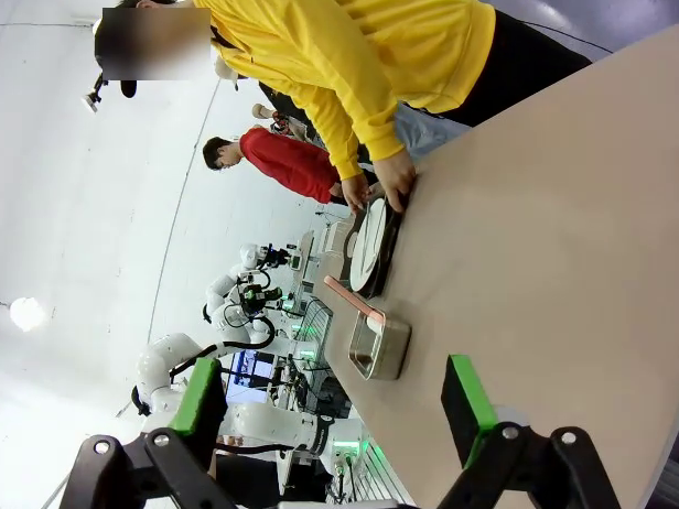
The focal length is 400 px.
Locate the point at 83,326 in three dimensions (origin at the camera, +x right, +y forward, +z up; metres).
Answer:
(-3.125, 4.108, -0.870)

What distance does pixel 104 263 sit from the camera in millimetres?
4165

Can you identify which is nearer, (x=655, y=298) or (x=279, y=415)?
(x=655, y=298)

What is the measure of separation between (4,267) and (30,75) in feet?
8.026

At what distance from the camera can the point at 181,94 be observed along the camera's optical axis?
4.313m

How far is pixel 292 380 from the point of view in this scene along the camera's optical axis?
102.20 inches

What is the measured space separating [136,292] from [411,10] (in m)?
4.536

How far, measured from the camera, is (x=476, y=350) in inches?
18.97

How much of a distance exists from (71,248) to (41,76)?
2275 mm

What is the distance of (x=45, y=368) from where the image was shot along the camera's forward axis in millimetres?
3964

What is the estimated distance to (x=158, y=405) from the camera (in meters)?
1.005

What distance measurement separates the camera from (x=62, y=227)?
396.0cm

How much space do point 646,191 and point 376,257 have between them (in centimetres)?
69.3

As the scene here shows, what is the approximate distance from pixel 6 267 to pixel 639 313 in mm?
5572

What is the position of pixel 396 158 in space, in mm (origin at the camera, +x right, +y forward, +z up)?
(120, 820, 204)

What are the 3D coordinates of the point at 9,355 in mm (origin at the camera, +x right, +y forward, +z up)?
(-4244, 3736, -1277)

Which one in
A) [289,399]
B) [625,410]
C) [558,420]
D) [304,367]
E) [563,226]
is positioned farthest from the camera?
[289,399]

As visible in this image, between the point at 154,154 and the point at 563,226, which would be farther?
the point at 154,154

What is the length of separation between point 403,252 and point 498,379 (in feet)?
1.479

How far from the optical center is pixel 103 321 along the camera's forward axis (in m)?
4.187

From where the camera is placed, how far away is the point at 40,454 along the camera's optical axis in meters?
2.563

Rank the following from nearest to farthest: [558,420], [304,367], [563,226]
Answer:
1. [558,420]
2. [563,226]
3. [304,367]

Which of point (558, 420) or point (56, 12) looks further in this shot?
point (56, 12)
